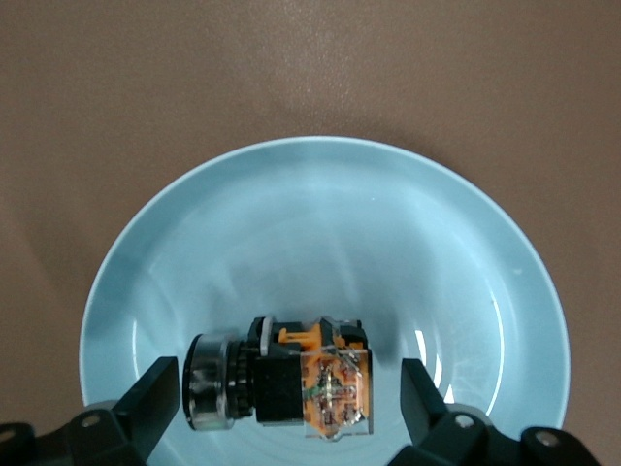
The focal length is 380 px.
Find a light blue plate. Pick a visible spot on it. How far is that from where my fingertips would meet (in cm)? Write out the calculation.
Where the fingertips would meet: at (290, 379), depth ≈ 16.4 cm
Light blue plate: at (298, 228), depth ≈ 15.0 cm
Forward = object depth - fingertip depth = 15.0 - 16.4 = -1.4 cm
Right of the fingertips ≈ 0.4 cm
Down from the fingertips ≈ -6.6 cm
Straight-line distance = sqrt(forward^2 + right^2 + down^2) = sqrt((-1.4)^2 + 0.4^2 + (-6.6)^2) = 6.8 cm
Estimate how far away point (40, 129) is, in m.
0.151
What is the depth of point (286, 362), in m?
0.135
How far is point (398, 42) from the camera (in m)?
0.140
